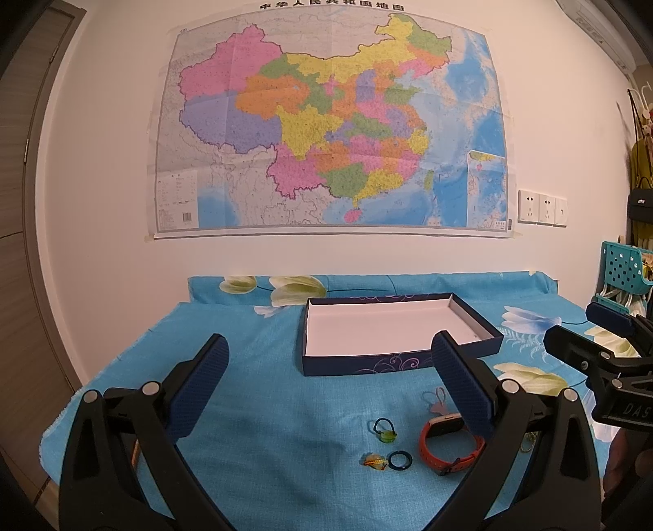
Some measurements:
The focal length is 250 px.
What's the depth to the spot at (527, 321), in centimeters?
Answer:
37.3 cm
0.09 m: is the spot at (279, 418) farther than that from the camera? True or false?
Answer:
true
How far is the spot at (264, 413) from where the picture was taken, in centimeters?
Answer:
22.7 cm
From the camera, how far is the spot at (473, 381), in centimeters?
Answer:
6.9 cm
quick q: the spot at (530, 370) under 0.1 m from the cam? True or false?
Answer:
false
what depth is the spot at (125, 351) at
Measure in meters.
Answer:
0.284 m
